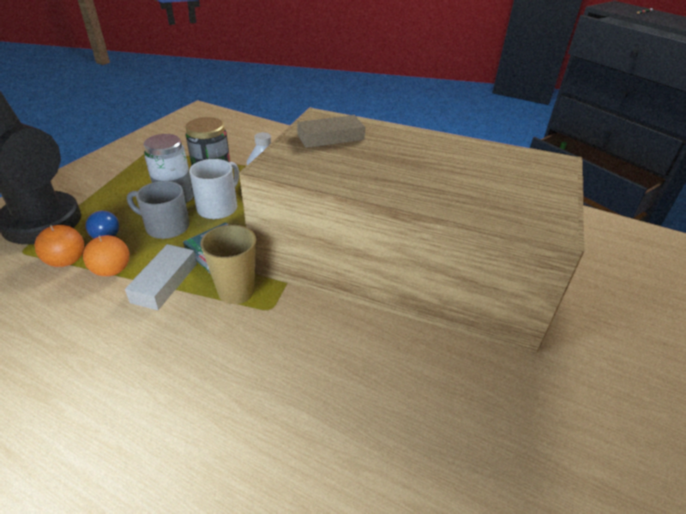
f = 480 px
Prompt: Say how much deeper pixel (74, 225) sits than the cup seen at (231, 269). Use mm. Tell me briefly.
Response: How much farther pixel (74, 225) is than the cup seen at (231, 269) from the camera: 201 millimetres.

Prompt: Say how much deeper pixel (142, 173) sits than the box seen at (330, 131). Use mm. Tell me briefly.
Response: How much farther pixel (142, 173) is than the box seen at (330, 131) from the camera: 312 millimetres.

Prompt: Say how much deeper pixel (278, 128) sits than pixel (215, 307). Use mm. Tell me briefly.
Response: How much farther pixel (278, 128) is than pixel (215, 307) from the camera: 522 millimetres.

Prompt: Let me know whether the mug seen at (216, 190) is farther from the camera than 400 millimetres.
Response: yes

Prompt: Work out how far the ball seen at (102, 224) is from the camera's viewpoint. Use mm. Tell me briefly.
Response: The camera sees the ball seen at (102, 224) at a depth of 882 millimetres.

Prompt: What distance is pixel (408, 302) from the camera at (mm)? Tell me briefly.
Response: The depth of pixel (408, 302) is 771 millimetres.

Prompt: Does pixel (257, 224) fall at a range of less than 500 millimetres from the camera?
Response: no

